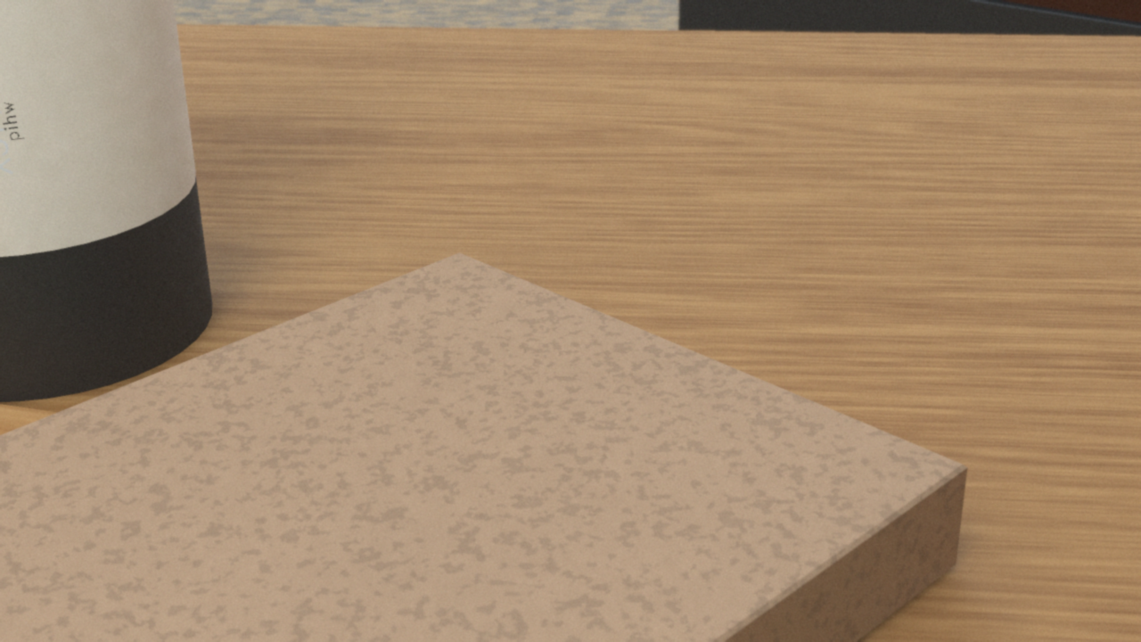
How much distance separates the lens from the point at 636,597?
272 mm

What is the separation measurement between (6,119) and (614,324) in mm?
150

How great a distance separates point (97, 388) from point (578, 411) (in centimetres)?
13.9

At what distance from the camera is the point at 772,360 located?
0.405 meters

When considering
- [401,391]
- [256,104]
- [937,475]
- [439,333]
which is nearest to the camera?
[937,475]

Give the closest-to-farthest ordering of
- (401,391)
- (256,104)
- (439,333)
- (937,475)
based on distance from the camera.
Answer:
(937,475) < (401,391) < (439,333) < (256,104)

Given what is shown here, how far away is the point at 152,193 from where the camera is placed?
1.279ft

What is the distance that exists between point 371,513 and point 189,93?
1.179 feet

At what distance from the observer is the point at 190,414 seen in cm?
33.2

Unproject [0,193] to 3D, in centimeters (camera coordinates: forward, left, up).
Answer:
(36.5, 13.5, 3.0)

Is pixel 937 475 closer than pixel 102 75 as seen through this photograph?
Yes

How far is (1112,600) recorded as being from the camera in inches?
12.26

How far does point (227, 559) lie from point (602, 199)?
250 millimetres

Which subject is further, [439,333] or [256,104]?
[256,104]

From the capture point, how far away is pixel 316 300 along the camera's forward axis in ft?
1.447

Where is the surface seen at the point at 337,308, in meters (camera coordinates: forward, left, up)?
(0.377, 0.057, 0.003)

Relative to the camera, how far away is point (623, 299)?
0.439 m

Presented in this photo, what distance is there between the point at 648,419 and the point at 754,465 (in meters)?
0.028

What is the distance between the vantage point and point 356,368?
13.76 inches

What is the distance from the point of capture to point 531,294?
15.09 inches

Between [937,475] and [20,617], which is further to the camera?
[937,475]

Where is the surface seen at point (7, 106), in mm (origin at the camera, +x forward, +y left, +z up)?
(357, 131, 50)

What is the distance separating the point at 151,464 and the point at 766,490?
0.409ft
